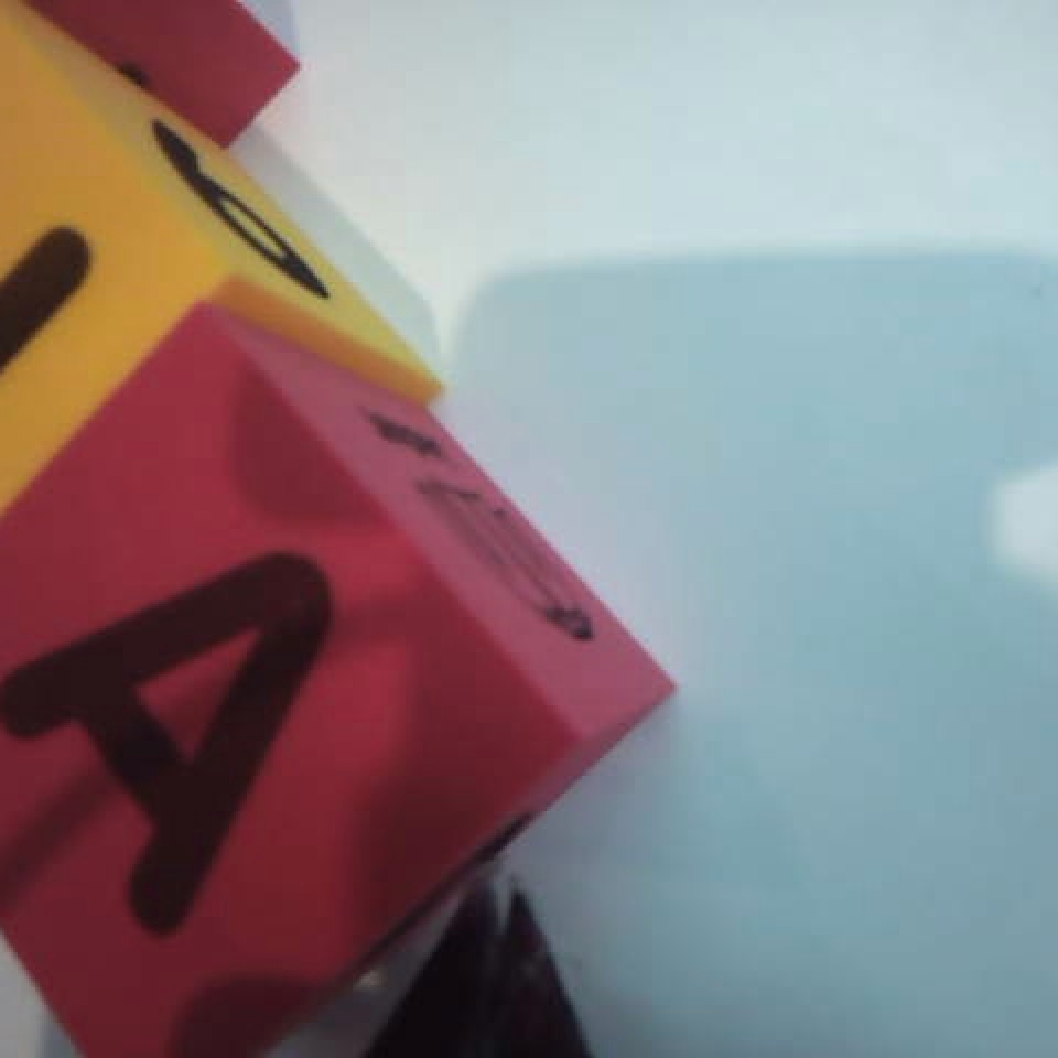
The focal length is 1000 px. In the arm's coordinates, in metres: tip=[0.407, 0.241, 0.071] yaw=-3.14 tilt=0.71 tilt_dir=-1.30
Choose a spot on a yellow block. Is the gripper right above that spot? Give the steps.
Yellow block: at (7, 289)
Going straight down, the gripper lands at: (580, 855)
Gap right in the image ≈ -0.041 m
Gap up in the image ≈ 0.056 m
Image right, in the arm's axes = (cos(yaw), sin(yaw)) = (cos(-3.14), sin(-3.14)) = (-1.000, -0.002)
Image up, in the arm's axes = (-sin(yaw), cos(yaw)) = (0.002, -1.000)
Move = gap right × image right + gap up × image up = -0.041 × (-1.000, -0.002) + 0.056 × (0.002, -1.000) = (0.041, -0.056) m
New position = tip + move = (0.407, 0.241) + (0.041, -0.056) = (0.448, 0.185) m
Distance to move = √(0.041² + (-0.056)²) = 0.069 m
Lined up (within 0.02 m)? 0.069 ≥ 0.02, so no
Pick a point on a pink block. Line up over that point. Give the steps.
Pink block: at (208, 728)
Going straight down, the gripper lands at: (580, 855)
Gap right in the image ≈ -0.019 m
Gap up in the image ≈ 0.018 m
Image right, in the arm's axes = (cos(yaw), sin(yaw)) = (cos(-3.14), sin(-3.14)) = (-1.000, -0.002)
Image up, in the arm's axes = (-sin(yaw), cos(yaw)) = (0.002, -1.000)
Move = gap right × image right + gap up × image up = -0.019 × (-1.000, -0.002) + 0.018 × (0.002, -1.000) = (0.019, -0.018) m
New position = tip + move = (0.407, 0.241) + (0.019, -0.018) = (0.426, 0.223) m
Distance to move = √(0.019² + (-0.018)²) = 0.026 m
Already lined up (within 0.02 m)? 0.026 ≥ 0.02, so no
